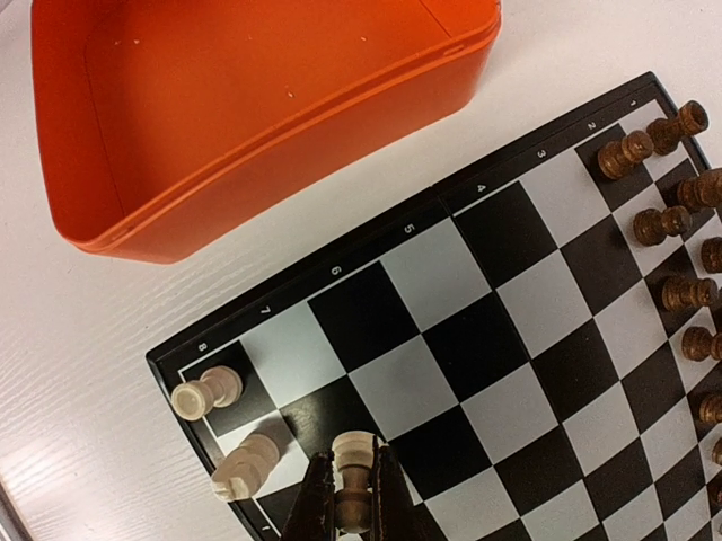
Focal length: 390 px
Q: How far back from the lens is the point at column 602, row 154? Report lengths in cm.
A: 13.6 cm.
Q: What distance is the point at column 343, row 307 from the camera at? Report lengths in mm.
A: 146 mm.
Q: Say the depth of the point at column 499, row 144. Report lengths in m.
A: 0.158 m.
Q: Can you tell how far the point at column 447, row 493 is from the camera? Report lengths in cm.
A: 13.7 cm.
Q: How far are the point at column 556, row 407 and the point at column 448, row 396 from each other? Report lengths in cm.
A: 4.6 cm.
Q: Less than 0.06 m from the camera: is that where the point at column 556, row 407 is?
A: Nope.
